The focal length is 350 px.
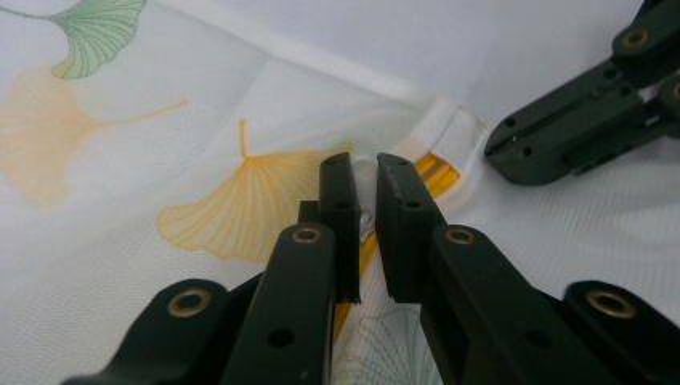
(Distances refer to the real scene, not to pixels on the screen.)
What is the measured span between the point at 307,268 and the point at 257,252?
0.055 meters

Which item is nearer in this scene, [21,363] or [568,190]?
[21,363]

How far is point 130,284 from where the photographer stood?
3.82 inches

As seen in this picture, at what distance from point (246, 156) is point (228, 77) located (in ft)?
0.110

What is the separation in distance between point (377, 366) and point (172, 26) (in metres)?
0.139

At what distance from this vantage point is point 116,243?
0.101 meters

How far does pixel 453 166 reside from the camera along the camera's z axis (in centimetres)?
11.9

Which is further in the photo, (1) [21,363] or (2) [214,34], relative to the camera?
(2) [214,34]

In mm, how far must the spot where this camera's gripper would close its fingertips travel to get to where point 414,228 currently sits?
46

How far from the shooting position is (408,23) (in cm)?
14.8

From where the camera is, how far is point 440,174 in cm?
11.3

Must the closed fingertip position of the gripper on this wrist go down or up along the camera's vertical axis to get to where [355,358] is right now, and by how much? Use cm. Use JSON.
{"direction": "down", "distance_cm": 3.9}

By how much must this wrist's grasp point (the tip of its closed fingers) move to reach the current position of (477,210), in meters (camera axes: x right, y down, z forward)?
(0.036, 0.004, 0.005)

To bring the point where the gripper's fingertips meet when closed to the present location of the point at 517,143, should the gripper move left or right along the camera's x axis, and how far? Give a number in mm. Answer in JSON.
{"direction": "right", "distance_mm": 45}

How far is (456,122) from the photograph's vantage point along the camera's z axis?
0.127 m

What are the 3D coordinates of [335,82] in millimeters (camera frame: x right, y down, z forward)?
(-2, -42, 132)

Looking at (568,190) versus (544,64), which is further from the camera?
(544,64)

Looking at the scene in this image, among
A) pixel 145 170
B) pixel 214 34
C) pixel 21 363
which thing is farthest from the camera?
pixel 214 34

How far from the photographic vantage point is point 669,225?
113 millimetres

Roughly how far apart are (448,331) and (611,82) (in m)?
0.085

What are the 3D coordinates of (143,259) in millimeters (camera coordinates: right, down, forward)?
(-57, 19, 100)

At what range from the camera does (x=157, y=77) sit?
124mm

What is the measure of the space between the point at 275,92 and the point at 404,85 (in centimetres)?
5.0

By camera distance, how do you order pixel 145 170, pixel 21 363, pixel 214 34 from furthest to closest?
pixel 214 34
pixel 145 170
pixel 21 363

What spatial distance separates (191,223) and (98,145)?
42mm

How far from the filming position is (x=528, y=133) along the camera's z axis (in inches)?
4.18

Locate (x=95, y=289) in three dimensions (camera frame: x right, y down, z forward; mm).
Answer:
(-68, 27, 96)
